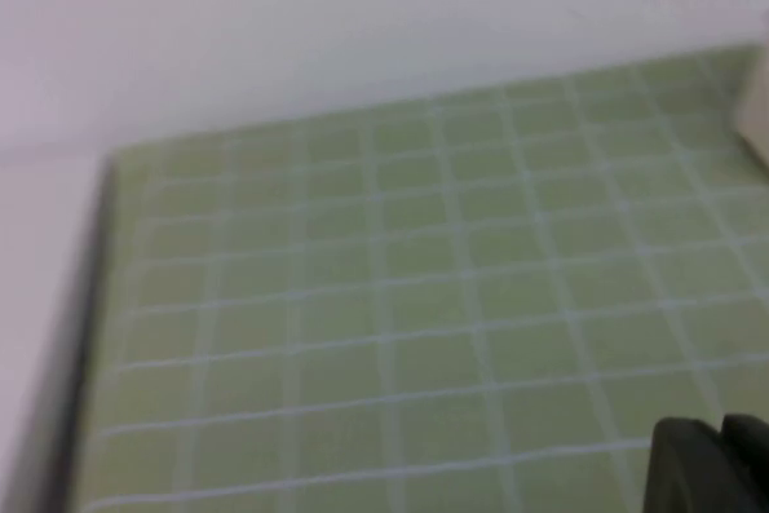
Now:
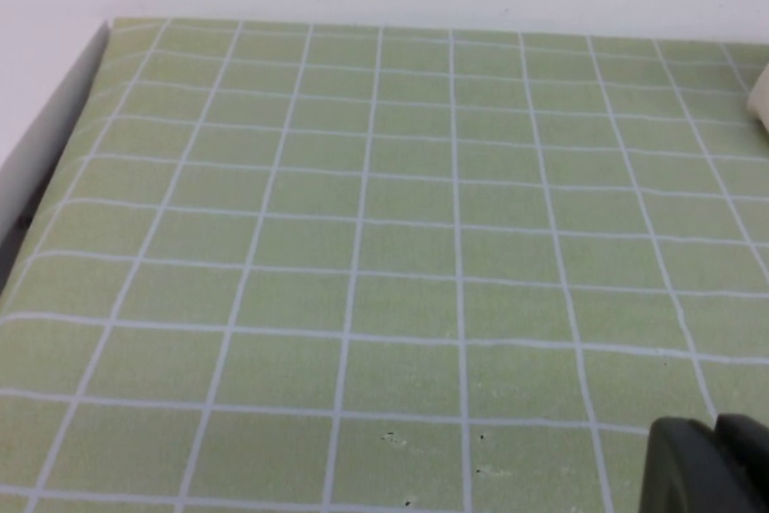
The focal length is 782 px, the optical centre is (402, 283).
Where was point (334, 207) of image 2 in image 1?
[351, 324]
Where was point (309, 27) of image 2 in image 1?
[297, 123]
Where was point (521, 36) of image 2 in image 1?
[503, 91]
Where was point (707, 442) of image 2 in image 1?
on the gripper
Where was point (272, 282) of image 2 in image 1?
[307, 420]
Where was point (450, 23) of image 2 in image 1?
[430, 89]
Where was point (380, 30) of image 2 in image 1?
[364, 111]
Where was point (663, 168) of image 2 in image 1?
[660, 217]
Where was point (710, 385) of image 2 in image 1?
hidden
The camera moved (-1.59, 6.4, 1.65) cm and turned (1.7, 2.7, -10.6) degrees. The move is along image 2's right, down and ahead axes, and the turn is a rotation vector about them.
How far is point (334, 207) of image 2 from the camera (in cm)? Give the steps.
Match in image 1: (351, 324)
Lens distortion: small
Without the rotation = (351, 324) rotated by (-1.7, -2.7, 10.6) degrees = (305, 334)
Shift in y = 334 − 207 = 127 px
Pixels from centre = 334 − 283 = 51 px
Depth = (focal length × move down − pixels from centre × move ahead) / shift = (782 × 6.4 − 51 × 1.65) / 127 = (5004.8 − 84.15) / 127 = 4920.65 / 127 = 38.7 cm
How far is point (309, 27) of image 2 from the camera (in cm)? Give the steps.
Match in image 1: (297, 123)
Lens distortion: small
Without the rotation = (297, 123) rotated by (-1.7, -2.7, 10.6) degrees = (289, 126)
Shift in y = 126 − 27 = 99 px
Pixels from centre = 126 − 283 = -157 px
Depth = (focal length × move down − pixels from centre × move ahead) / shift = (782 × 6.4 − (-157) × 1.65) / 99 = (5004.8 − (-259.05)) / 99 = 5263.85 / 99 = 53.2 cm
